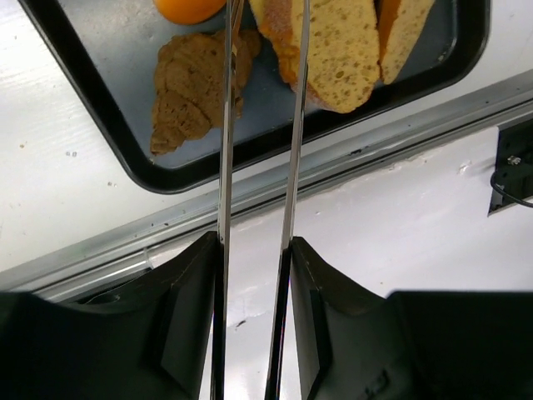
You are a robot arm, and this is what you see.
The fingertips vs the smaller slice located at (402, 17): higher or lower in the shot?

lower

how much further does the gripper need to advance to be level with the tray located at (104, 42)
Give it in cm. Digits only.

17.0

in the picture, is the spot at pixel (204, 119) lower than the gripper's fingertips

no

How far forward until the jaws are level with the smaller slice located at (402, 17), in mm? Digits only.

188

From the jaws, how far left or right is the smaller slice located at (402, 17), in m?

right: 0.109

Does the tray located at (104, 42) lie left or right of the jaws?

left

